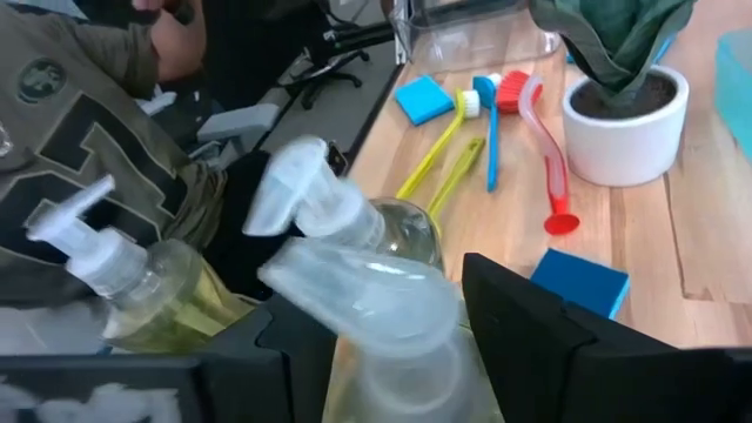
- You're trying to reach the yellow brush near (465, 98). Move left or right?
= right
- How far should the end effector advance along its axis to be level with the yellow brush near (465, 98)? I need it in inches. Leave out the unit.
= 17
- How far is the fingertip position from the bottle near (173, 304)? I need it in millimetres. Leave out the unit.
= 141
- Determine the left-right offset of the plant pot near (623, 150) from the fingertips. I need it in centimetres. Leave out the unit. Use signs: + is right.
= 20
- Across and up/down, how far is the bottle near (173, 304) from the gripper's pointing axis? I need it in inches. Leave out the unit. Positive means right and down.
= -4, 2
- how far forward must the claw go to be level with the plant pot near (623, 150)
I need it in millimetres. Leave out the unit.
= 229
